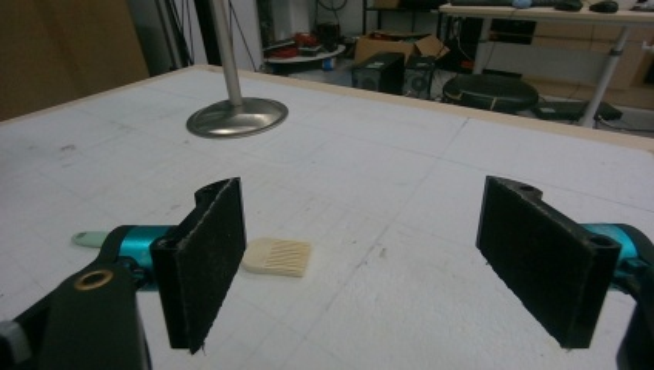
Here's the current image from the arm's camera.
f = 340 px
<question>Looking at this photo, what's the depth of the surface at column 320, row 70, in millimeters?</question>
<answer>3217 millimeters</answer>
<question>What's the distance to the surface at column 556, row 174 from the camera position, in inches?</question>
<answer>13.3 inches</answer>
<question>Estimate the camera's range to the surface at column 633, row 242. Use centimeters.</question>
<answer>7.1 centimeters</answer>
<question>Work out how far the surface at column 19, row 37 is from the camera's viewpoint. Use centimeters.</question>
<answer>152.7 centimeters</answer>
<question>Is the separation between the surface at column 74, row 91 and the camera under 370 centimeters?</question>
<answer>yes</answer>
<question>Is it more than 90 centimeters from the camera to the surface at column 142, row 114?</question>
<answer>no</answer>
